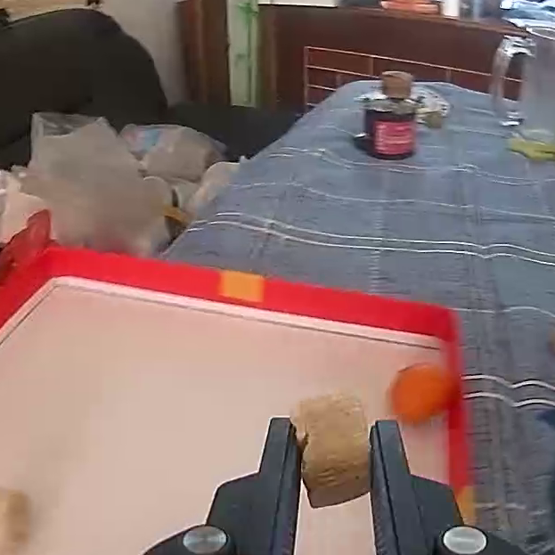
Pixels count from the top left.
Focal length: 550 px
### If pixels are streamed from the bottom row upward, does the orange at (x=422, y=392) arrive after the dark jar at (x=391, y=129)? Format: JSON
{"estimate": "no"}

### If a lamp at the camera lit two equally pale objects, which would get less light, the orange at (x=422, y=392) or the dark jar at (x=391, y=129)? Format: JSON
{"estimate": "the dark jar"}

